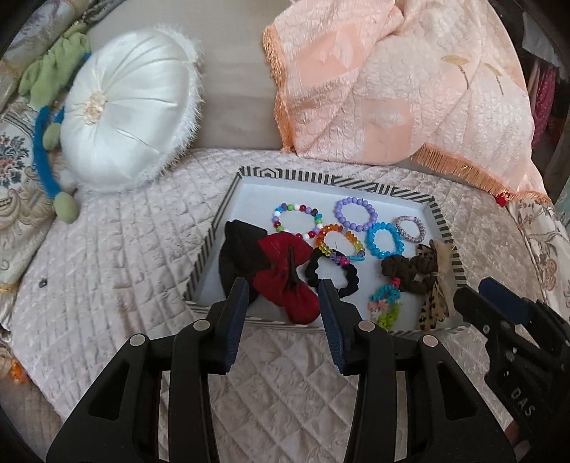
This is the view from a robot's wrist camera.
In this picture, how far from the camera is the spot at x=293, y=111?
Somewhere near 0.365 m.

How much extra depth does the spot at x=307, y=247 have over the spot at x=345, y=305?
About 0.167 m.

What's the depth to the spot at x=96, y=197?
I'd say 0.347 m.

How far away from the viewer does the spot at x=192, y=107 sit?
The camera is 0.325 m from the spot at x=192, y=107.

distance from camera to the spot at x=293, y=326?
Around 0.185 m.

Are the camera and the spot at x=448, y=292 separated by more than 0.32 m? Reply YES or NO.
NO

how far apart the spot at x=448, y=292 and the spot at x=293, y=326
~0.188 m

